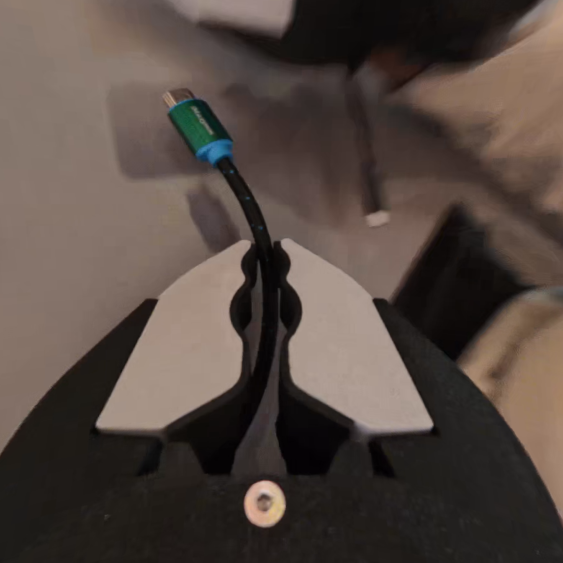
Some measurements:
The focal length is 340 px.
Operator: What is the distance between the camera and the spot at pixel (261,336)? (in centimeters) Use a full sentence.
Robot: The image puts the spot at pixel (261,336) at a depth of 14.3 cm.
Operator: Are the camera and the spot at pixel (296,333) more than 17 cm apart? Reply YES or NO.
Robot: NO
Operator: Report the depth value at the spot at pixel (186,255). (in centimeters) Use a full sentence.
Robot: Seen from the camera, the spot at pixel (186,255) lies at a depth of 18.8 cm.
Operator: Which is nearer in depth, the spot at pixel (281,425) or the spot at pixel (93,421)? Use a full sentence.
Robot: Of the two, the spot at pixel (281,425) and the spot at pixel (93,421), the one nearest the camera is the spot at pixel (93,421).
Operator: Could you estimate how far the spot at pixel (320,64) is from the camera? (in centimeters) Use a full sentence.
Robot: The camera sees the spot at pixel (320,64) at a depth of 14.4 cm.
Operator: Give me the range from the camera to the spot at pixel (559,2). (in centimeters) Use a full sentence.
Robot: The range from the camera to the spot at pixel (559,2) is 17.2 cm.
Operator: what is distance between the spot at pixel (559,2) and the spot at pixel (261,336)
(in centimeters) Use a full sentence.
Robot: Between the spot at pixel (559,2) and the spot at pixel (261,336), the distance is 22.5 cm.
